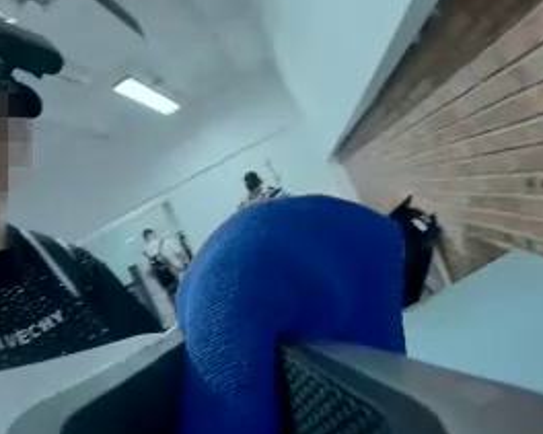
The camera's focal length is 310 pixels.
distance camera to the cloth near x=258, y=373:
9.7 cm
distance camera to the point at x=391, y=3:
58.8 cm
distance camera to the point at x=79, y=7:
159.5 cm
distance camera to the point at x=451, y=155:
102.3 cm
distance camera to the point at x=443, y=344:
69.9 cm
